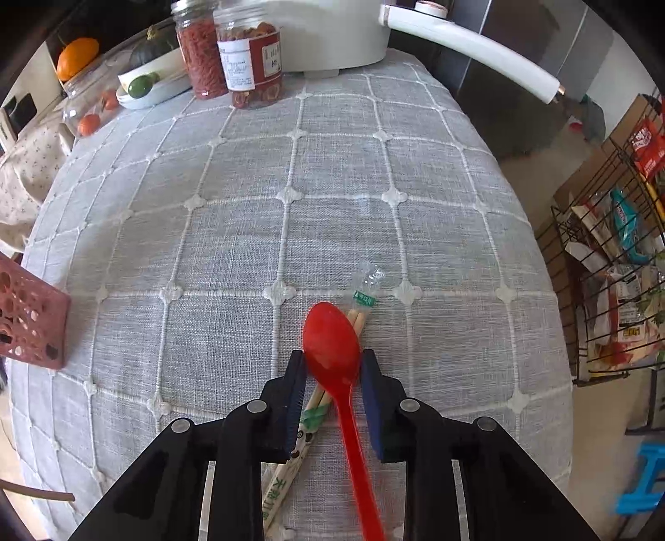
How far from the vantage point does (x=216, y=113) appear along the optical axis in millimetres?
197

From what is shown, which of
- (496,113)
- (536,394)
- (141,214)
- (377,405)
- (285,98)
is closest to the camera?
(377,405)

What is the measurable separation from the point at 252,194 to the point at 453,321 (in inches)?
5.98

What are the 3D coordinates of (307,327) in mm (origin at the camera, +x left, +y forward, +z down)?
(13, 124, 17)

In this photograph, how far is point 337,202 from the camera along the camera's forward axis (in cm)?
16.0

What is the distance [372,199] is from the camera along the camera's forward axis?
161 millimetres

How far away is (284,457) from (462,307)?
0.404 ft

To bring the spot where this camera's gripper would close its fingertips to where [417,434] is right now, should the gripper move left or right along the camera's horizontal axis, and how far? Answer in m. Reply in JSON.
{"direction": "right", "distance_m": 0.023}

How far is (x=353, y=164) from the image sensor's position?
172mm

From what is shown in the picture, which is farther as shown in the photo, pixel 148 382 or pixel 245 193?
pixel 245 193

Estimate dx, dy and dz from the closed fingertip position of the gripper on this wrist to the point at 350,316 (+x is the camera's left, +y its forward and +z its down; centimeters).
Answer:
(-0.8, 0.5, -2.4)

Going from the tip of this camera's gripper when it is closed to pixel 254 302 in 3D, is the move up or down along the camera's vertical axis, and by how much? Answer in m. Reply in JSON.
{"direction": "up", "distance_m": 0.031}

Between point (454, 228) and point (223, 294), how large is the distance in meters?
0.152

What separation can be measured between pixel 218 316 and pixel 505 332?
171mm

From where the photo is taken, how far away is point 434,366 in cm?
12.7

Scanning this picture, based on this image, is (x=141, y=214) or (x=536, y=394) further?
(x=141, y=214)

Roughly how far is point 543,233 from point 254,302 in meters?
0.487

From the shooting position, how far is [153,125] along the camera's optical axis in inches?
7.69

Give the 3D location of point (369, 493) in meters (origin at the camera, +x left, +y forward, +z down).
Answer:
(-0.014, 0.079, 0.081)

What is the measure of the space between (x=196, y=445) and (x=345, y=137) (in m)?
0.220

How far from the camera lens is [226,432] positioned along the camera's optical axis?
0.064 metres

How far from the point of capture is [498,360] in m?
0.126

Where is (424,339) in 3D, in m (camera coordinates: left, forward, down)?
(-0.049, 0.132, 0.026)

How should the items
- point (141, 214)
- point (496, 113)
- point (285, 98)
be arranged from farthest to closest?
point (496, 113), point (285, 98), point (141, 214)

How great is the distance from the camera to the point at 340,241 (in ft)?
0.493

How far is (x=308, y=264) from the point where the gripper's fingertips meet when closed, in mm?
57
